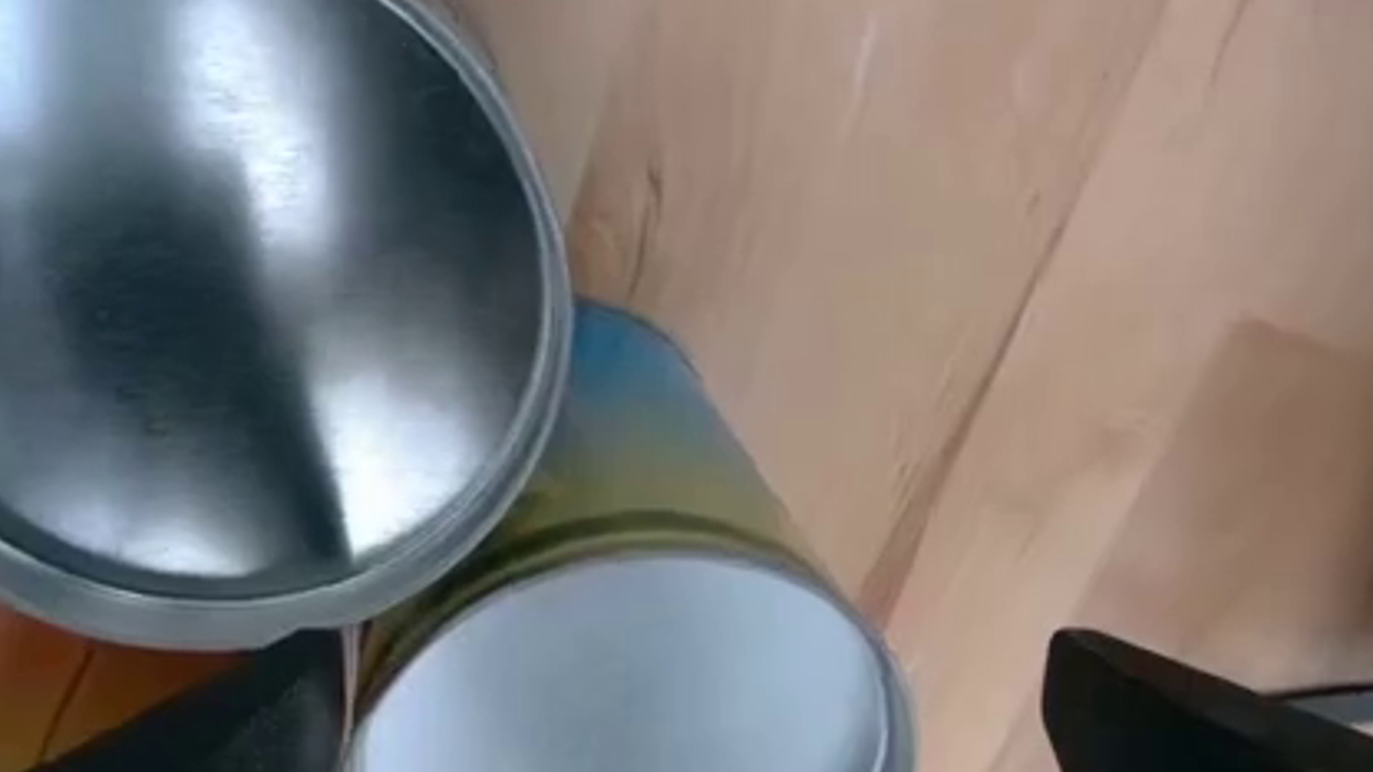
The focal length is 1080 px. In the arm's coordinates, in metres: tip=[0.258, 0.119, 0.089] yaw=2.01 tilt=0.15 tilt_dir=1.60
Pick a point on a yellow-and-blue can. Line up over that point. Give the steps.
Yellow-and-blue can: at (618, 760)
Spot straight below the gripper: (711, 665)
Offset right in the image ≈ -0.010 m
Offset up in the image ≈ -0.010 m
Image right, in the arm's axes = (cos(yaw), sin(yaw)) = (cos(2.01), sin(2.01)) = (-0.425, 0.905)
Image up, in the arm's axes = (-sin(yaw), cos(yaw)) = (-0.905, -0.425)
Move = offset right × image right + offset up × image up = -0.010 × (-0.425, 0.905) + (-0.010) × (-0.905, -0.425) = (0.013, -0.005) m
New position = tip + move = (0.258, 0.119) + (0.013, -0.005) = (0.271, 0.114) m
Distance to move = √(0.013² + (-0.005)²) = 0.014 m
Lined up before moving (within 0.02 m)? 0.014 < 0.02, so yes
